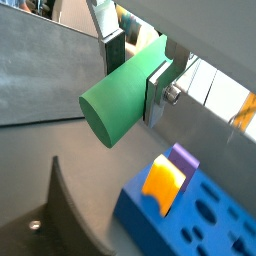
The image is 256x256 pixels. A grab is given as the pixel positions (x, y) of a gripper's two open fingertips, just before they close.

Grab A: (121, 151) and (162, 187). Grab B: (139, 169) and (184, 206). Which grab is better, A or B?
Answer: B

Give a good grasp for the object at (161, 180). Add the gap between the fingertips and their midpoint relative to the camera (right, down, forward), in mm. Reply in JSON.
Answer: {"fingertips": [[139, 168], [184, 206]], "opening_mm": 84, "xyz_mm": [60, 73, 259]}

